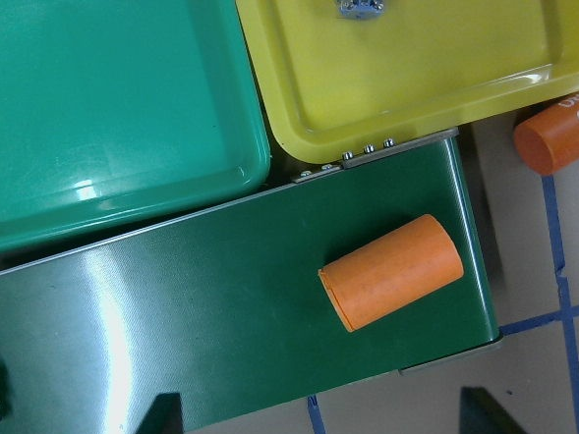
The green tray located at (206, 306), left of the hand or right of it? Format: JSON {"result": "left"}
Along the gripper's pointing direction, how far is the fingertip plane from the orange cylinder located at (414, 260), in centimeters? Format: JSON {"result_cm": 13.3}
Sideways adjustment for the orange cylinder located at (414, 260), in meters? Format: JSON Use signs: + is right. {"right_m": 0.070}
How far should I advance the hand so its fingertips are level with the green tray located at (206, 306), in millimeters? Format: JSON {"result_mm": 155}
